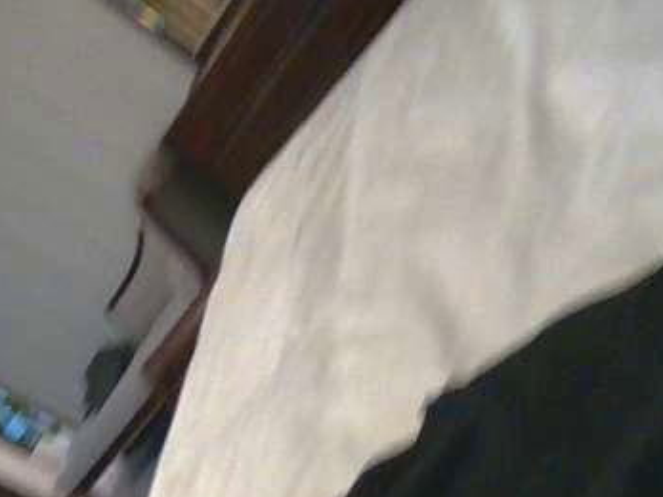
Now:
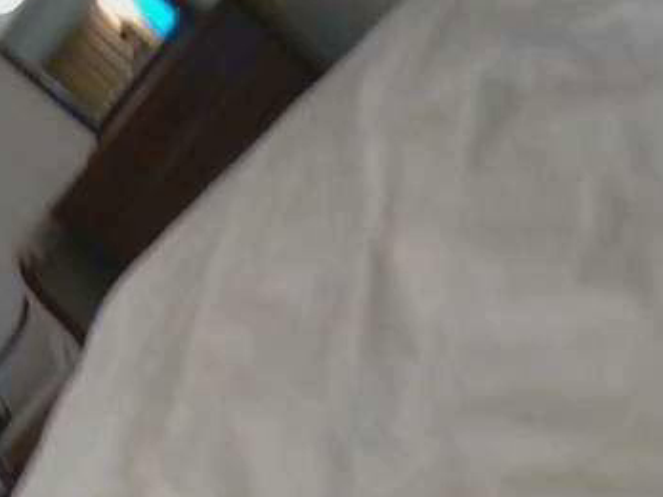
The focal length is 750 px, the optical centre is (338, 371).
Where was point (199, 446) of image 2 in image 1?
[380, 278]
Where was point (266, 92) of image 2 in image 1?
[360, 3]
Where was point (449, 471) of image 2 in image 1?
[630, 228]
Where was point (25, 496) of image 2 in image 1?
[197, 372]
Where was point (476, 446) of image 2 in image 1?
[653, 204]
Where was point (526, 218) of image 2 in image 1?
out of view
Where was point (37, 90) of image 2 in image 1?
[136, 26]
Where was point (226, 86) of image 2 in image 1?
[320, 1]
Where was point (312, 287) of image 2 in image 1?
[468, 136]
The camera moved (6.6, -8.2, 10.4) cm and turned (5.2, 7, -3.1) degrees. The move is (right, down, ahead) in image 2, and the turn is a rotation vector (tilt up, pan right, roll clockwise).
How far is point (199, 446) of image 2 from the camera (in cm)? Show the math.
Same point in image 1: (380, 278)
Lens distortion: small
Without the rotation = (380, 278) rotated by (-5.2, -7, 3.1) degrees = (291, 346)
Shift in y = 346 - 446 = -100 px
Pixels from centre = 346 - 371 = -25 px
Depth = (focal length · move down - pixels from centre · move ahead) / shift = (750 · (-8.2) - (-25) · 10.4) / (-100) = (-6150 - (-260)) / (-100) = -5890 / (-100) = 58.9 cm
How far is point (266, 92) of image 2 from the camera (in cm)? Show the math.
Same point in image 1: (360, 3)
Lens distortion: small
Without the rotation = (360, 3) rotated by (-5.2, -7, 3.1) degrees = (286, 83)
Shift in x = 286 - 266 = 20 px
Pixels from centre = 286 - 338 = -52 px
Depth = (focal length · move right - pixels from centre · move ahead) / shift = (750 · 6.6 - (-52) · 10.4) / 20 = (4950 - (-540.8)) / 20 = 5490.8 / 20 = 274.5 cm
